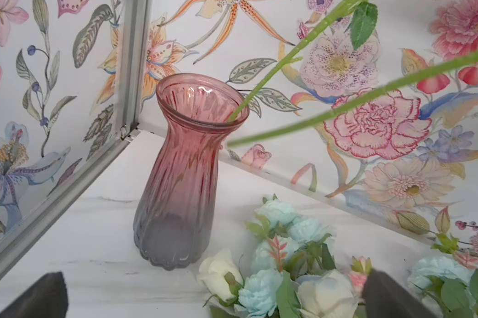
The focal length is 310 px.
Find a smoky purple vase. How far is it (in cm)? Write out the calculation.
Pixel: (197, 102)
Edges: (151, 263), (210, 77)
Apparent size = √((210 - 151)² + (263 - 77)²) = 195 px
Physical size ≈ 22.5 cm
Distance = focal length · physical size / apparent size = 310 · 22.5 / 195 = 35.8 cm
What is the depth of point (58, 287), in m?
0.092
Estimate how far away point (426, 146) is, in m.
0.511
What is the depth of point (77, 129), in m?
0.515
